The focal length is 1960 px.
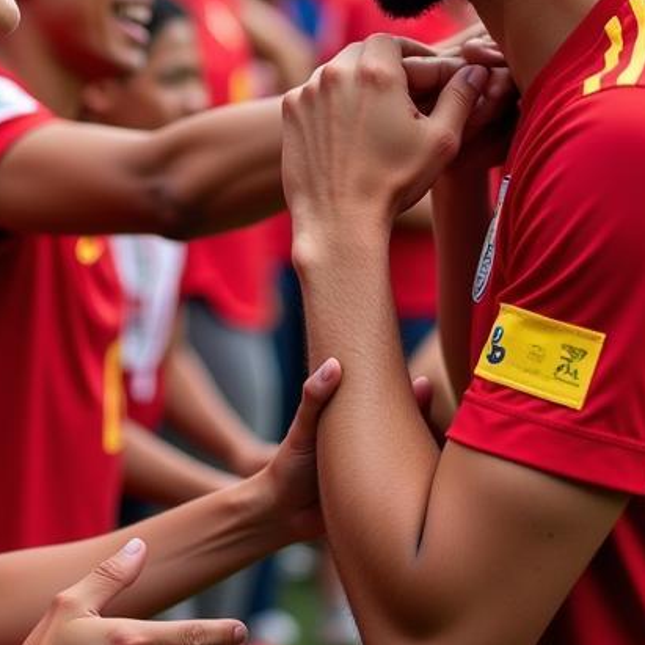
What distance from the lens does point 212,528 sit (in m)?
2.59

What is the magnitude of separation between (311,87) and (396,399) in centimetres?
45

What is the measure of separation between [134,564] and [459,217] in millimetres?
721

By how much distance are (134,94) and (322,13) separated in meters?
4.81

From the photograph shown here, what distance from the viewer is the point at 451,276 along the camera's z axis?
2669 millimetres

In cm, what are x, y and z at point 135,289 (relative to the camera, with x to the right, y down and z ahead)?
(-45, -8, 471)

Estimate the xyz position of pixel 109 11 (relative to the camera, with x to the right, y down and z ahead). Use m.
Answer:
(-0.40, -0.59, 3.69)

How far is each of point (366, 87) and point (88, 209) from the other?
852mm

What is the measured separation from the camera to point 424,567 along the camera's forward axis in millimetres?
2024

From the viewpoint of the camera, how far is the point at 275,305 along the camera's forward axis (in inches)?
308

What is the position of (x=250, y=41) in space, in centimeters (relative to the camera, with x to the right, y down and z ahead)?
(-25, -98, 682)

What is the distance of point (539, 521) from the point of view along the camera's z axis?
79.2 inches

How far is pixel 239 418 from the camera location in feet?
20.2

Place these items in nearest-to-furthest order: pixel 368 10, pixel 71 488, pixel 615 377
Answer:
pixel 615 377
pixel 71 488
pixel 368 10

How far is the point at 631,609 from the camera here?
84.2 inches

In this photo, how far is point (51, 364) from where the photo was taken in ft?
11.2

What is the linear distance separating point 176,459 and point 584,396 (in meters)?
2.20

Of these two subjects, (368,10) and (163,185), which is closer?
(163,185)

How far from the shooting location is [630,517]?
212cm

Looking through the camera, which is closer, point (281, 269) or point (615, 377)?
point (615, 377)

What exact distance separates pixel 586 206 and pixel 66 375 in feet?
5.37

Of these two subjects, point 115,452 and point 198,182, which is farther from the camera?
point 115,452

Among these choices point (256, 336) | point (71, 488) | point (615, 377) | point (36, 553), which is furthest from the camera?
point (256, 336)
